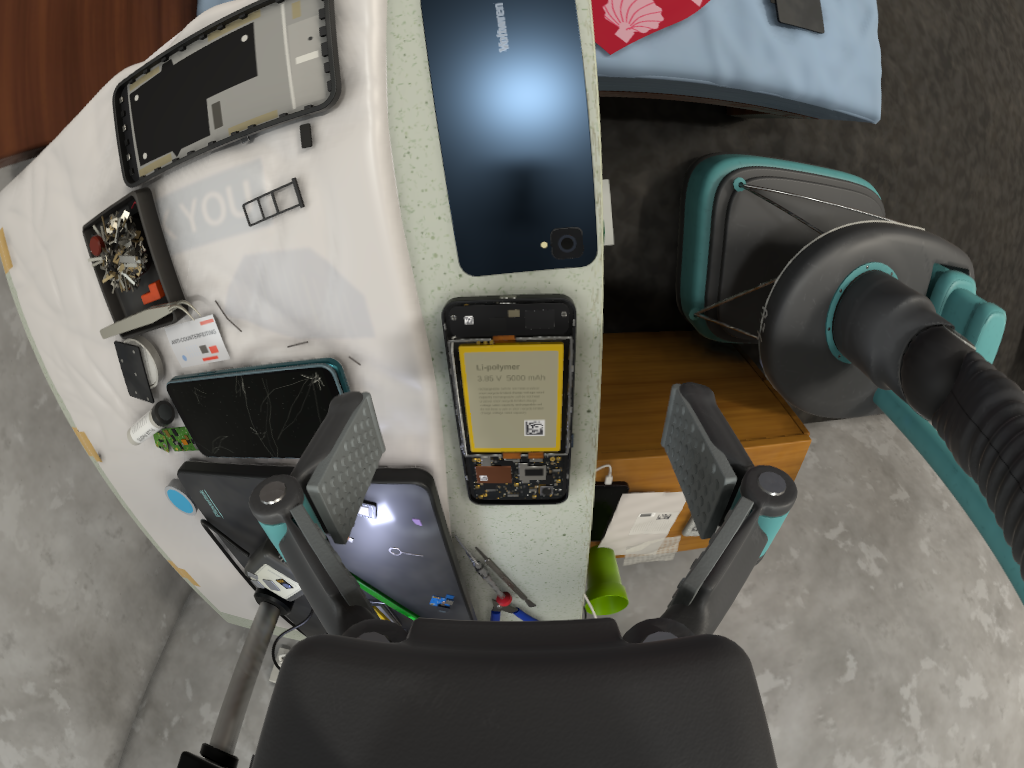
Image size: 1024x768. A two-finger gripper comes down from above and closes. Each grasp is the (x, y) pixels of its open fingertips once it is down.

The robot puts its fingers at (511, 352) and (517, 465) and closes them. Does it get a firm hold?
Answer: No

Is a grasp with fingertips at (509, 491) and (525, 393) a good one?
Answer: No

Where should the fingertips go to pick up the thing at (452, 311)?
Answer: [[445, 416], [584, 413]]

